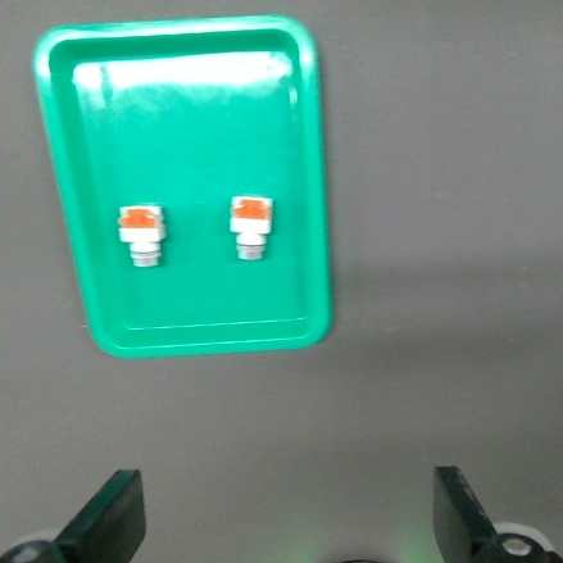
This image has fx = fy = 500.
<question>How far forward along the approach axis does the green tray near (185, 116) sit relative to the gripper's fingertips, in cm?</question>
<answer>36.1 cm.</answer>
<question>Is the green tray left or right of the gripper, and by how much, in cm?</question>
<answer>Left by 13.0 cm.</answer>
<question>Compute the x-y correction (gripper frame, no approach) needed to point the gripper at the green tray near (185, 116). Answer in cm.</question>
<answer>Left by 13.0 cm, up by 23.2 cm.</answer>
